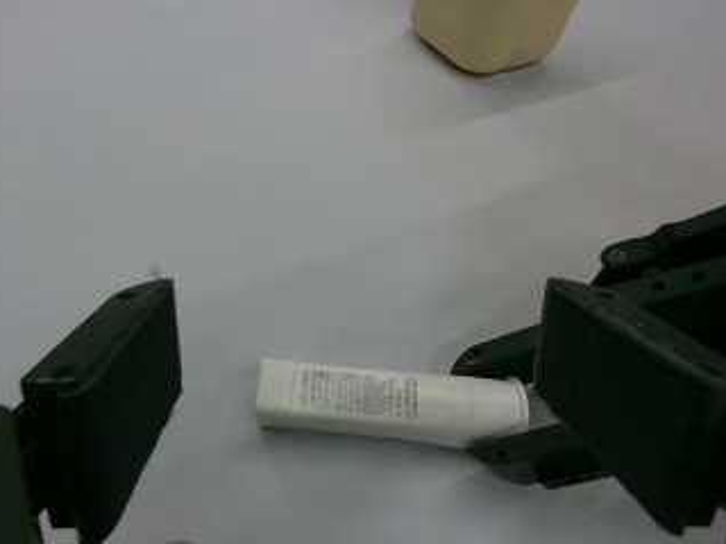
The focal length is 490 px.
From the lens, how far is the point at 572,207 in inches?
10.54

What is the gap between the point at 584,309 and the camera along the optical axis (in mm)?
86

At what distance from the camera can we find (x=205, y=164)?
0.808 ft

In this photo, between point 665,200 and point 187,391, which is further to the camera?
point 665,200

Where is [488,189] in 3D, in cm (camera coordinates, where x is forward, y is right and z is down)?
(26.7, 6.6, -4.4)

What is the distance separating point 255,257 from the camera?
215 millimetres

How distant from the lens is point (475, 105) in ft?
1.03

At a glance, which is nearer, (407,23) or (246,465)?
(246,465)

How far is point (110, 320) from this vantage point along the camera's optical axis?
7.7 cm

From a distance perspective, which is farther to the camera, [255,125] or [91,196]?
[255,125]

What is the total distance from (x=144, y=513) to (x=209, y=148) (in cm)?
17.8

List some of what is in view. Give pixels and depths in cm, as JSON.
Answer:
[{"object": "tube", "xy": [373, 402], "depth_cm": 16.1}]

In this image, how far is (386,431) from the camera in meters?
0.16

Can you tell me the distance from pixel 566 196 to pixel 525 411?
15.0 centimetres

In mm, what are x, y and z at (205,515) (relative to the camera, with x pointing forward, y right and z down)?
(150, -50, 77)

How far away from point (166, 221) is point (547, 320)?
0.588ft

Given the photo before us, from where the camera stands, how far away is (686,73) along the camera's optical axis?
379mm

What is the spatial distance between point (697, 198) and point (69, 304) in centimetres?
32.3
